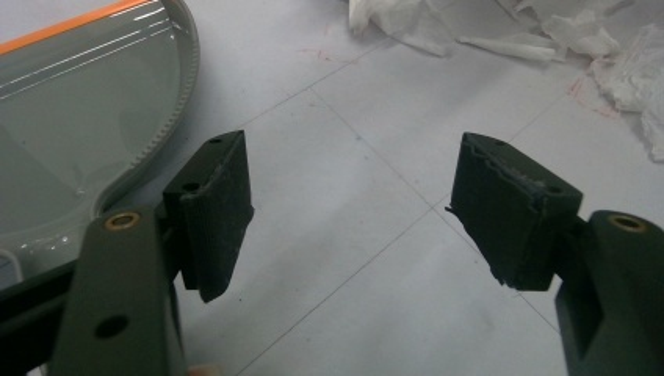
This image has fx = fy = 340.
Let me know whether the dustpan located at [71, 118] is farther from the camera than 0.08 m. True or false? true
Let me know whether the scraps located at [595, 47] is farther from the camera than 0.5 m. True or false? false
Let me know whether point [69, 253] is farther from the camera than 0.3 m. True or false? false
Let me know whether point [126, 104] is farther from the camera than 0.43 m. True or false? false
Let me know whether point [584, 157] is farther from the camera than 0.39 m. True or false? false
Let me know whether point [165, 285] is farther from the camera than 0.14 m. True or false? false
